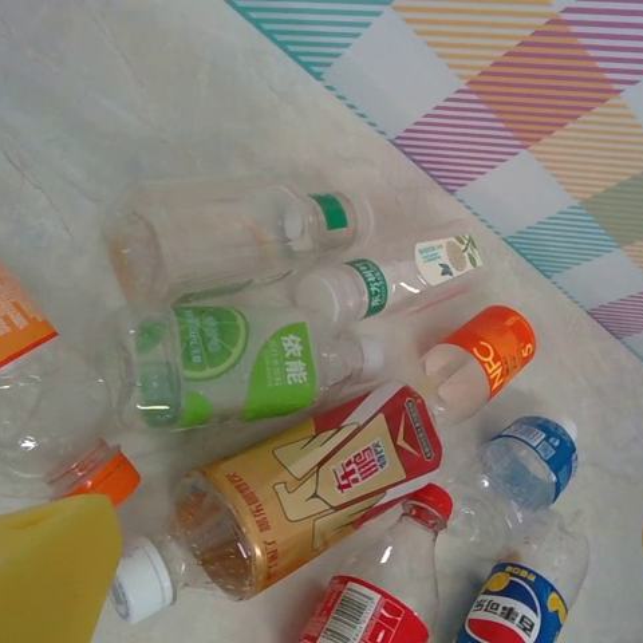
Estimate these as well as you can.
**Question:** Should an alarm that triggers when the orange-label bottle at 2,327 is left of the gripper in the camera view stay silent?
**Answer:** No

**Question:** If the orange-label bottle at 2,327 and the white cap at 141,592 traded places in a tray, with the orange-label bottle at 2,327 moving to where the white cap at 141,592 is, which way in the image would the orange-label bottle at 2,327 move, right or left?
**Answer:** Right

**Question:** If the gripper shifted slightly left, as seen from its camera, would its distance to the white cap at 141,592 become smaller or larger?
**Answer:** Smaller

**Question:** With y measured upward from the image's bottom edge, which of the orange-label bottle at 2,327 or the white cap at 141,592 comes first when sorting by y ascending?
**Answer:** The white cap

